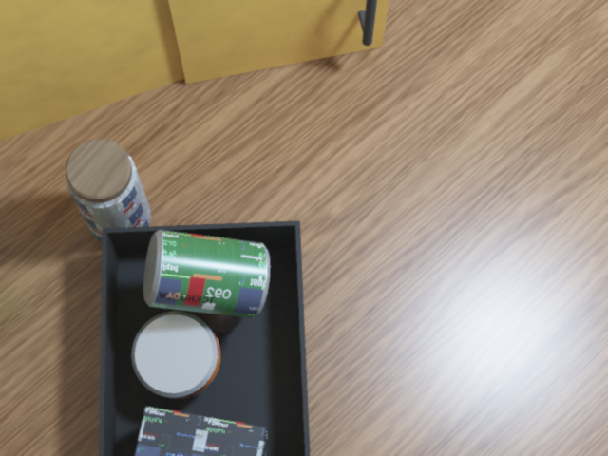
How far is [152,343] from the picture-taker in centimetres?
113.2

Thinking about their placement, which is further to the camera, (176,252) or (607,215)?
(607,215)

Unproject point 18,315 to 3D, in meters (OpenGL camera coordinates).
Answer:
(-0.300, -0.092, -1.210)

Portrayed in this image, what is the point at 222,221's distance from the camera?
124.5 cm

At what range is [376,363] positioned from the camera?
1.194 meters

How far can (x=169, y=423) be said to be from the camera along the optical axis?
43.21 inches

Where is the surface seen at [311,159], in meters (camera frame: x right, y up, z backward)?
(0.008, 0.076, -1.269)

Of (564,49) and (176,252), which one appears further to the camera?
(564,49)

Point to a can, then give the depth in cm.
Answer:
(206, 274), 108.1 cm

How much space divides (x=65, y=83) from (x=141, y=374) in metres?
0.322

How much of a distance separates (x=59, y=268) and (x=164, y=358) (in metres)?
0.180

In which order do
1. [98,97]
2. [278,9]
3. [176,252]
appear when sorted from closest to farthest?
[176,252] → [278,9] → [98,97]

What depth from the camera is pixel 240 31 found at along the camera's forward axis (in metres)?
1.211

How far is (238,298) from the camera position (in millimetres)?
1095

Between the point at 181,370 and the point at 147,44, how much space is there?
0.344 m

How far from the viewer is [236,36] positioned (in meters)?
1.218

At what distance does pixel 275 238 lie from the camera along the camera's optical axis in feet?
3.943

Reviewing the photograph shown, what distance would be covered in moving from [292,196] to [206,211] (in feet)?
0.310
